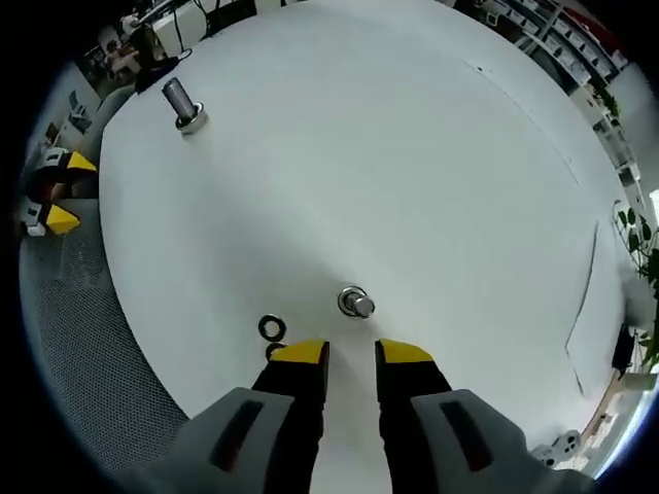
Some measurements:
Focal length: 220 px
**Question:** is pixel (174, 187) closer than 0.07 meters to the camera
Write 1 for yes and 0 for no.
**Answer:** 0

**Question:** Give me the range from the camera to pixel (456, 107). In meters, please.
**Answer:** About 0.188 meters.

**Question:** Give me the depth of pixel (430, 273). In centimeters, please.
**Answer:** About 14.9 centimeters.

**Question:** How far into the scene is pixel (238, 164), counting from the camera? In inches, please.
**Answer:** About 6.3 inches.

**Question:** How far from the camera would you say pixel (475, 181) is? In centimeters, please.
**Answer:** About 16.7 centimeters.

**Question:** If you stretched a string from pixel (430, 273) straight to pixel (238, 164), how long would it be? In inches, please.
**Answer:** About 7.0 inches.

